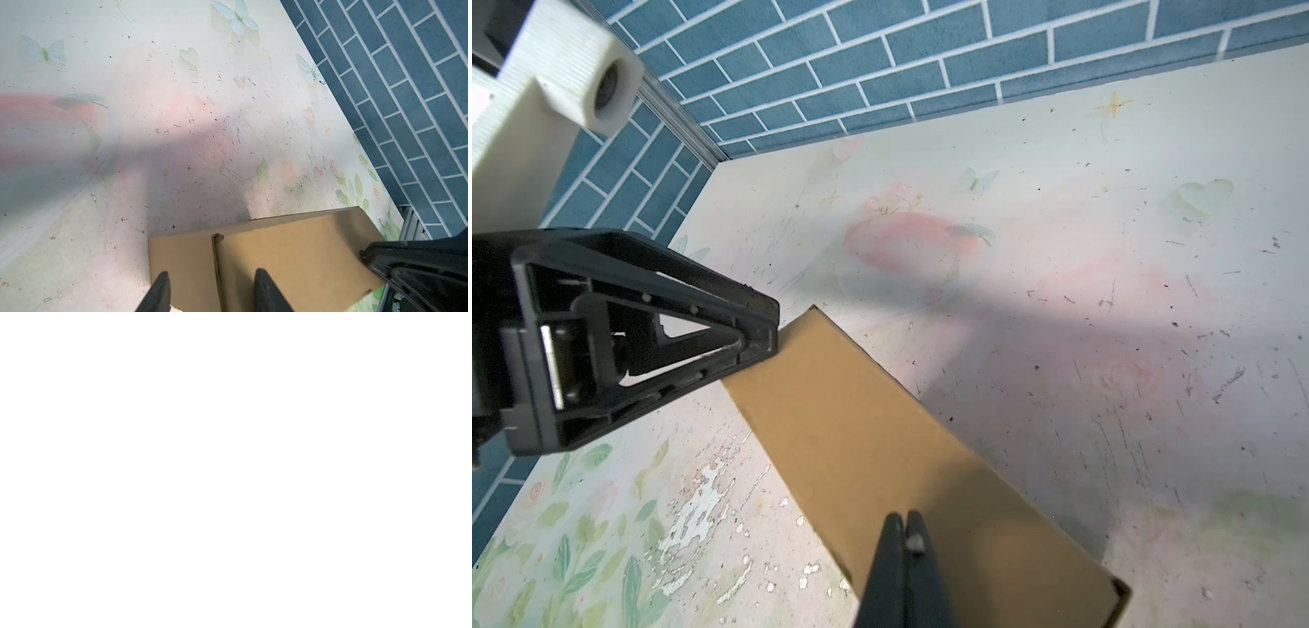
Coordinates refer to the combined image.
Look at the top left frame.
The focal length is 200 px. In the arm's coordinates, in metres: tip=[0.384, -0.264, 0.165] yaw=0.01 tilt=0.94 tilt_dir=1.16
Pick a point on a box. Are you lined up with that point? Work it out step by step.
Box: at (289, 262)
Where the gripper would land if lowered vertically: (211, 273)
Error right in the picture ≈ 0.048 m
Error up in the picture ≈ 0.003 m
Picture right, in the arm's axes = (cos(yaw), sin(yaw)) = (cos(0.01), sin(0.01)) = (1.000, 0.010)
Picture up, in the arm's axes = (-sin(yaw), cos(yaw)) = (-0.010, 1.000)
Move = error right * picture right + error up * picture up = 0.048 * (1.000, 0.010) + 0.003 * (-0.010, 1.000) = (0.048, 0.003) m
Target = tip + move = (0.384, -0.264) + (0.048, 0.003) = (0.432, -0.261) m
Length of the move = sqrt(0.048^2 + 0.003^2) = 0.048 m
Lined up (within 0.02 m)? 0.048 >= 0.02, so no
